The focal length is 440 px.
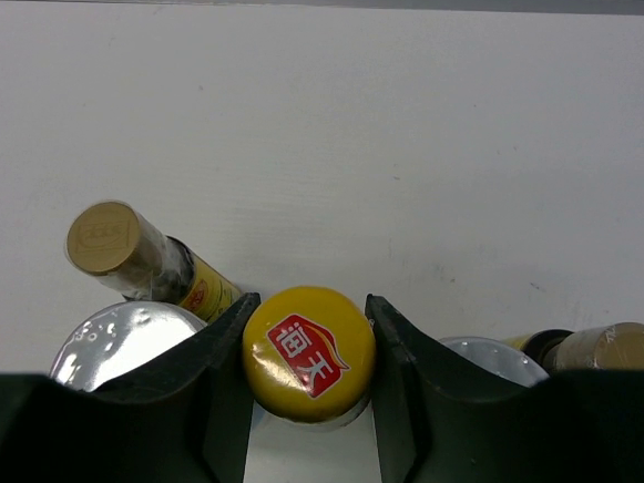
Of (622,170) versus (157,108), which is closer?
(622,170)

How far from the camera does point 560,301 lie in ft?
0.952

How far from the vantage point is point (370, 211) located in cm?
31.6

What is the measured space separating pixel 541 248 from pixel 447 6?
0.238 metres

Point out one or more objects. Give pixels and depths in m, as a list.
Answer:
- yellow-capped sauce bottle (308, 356): 0.101 m

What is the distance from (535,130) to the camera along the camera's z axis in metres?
0.335

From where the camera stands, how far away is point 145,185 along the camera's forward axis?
329mm

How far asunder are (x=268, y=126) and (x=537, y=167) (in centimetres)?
20.4

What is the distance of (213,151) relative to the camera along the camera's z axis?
1.107 feet

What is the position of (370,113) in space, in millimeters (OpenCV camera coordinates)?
(38, -101, 344)

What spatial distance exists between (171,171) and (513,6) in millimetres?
335

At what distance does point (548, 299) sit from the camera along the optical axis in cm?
29.1

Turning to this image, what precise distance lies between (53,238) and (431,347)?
31.5 cm

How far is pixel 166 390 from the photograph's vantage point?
2.76 inches

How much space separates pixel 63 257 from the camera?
31.2 cm

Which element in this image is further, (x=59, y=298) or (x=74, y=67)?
(x=74, y=67)

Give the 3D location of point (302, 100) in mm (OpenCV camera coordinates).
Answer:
(-16, -113, 350)
